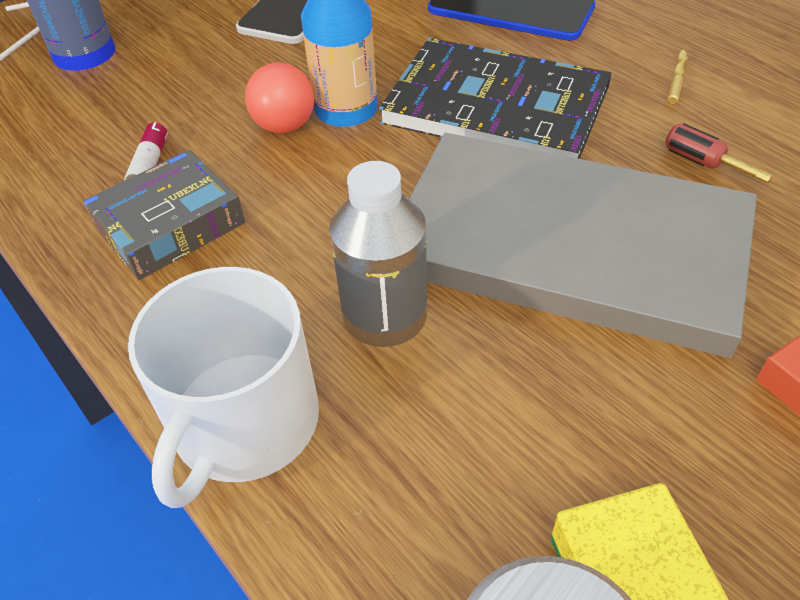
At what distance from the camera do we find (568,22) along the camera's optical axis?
0.734 metres

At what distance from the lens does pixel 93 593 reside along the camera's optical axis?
119.6cm

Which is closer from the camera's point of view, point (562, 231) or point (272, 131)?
point (562, 231)

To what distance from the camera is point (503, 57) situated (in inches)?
27.02

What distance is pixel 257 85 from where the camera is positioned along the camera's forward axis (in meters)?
0.613

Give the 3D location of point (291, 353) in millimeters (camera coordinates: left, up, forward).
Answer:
(56, -28, 396)

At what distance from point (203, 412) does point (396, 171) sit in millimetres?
168

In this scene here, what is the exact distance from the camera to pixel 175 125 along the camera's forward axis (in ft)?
2.181

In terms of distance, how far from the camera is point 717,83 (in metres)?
0.676

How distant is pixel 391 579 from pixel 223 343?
0.179 meters

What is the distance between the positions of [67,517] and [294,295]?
3.161 ft

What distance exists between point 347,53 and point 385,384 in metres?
0.277

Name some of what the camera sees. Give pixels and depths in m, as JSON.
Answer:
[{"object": "book", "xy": [497, 98], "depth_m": 0.647}, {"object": "battery", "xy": [148, 149], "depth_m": 0.617}]

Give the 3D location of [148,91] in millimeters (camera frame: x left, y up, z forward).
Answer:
(230, 191, 700)

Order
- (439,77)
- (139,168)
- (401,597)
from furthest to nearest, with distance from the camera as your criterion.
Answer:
(439,77), (139,168), (401,597)

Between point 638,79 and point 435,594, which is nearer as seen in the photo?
point 435,594

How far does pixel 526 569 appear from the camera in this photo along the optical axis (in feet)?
0.962

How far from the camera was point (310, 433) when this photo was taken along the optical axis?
0.456m
